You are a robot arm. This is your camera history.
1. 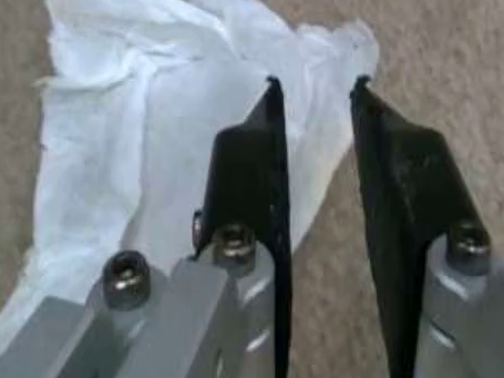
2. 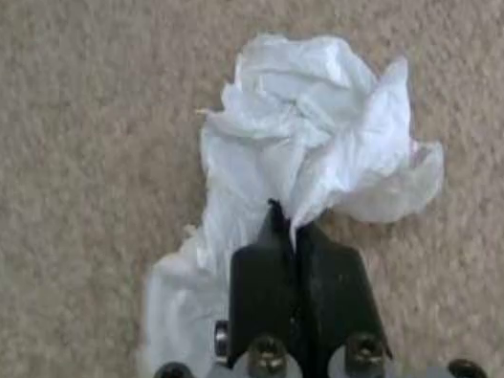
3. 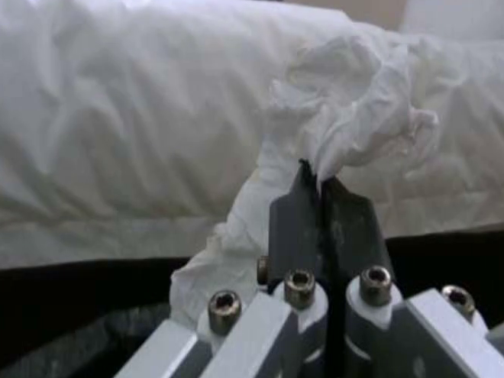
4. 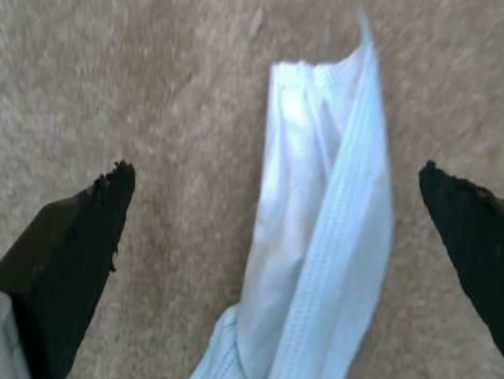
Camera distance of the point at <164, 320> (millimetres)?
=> 146 millimetres
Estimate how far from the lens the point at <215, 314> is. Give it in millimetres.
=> 145 millimetres
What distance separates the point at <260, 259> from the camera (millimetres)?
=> 125 millimetres
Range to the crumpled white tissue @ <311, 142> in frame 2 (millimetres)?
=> 130 millimetres
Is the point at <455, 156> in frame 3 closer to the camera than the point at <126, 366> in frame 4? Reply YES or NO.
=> NO
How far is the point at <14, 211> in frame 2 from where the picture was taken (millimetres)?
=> 132 millimetres
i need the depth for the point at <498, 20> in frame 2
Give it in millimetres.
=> 156 millimetres
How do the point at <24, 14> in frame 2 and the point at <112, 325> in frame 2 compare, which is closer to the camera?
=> the point at <112, 325> in frame 2
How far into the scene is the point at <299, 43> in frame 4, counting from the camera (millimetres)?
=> 153 millimetres
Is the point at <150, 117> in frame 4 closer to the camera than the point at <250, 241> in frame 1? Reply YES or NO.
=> NO
